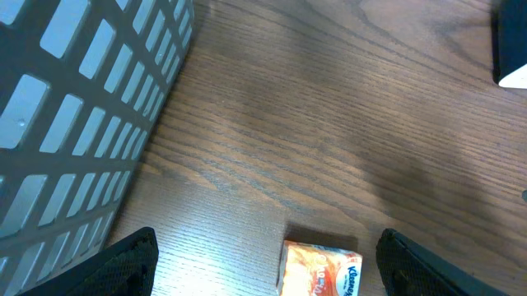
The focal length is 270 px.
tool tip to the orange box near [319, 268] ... 0.177 metres
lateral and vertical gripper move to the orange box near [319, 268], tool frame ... right: 0.050 metres and down: 0.136 metres
